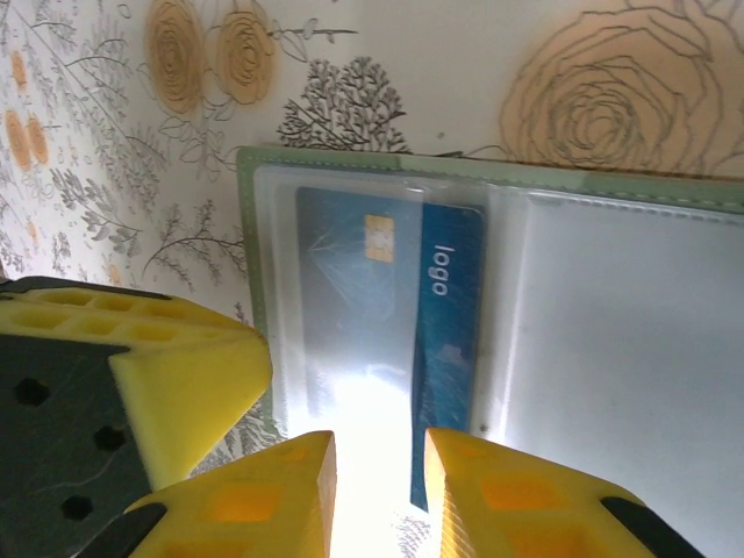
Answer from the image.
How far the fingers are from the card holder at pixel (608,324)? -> My estimate: 51mm.
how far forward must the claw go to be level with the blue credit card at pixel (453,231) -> Roughly 24mm ahead of the tips.
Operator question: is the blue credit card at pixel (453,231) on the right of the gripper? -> yes
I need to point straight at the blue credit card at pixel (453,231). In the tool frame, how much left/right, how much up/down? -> Move 16mm to the right and 39mm up.
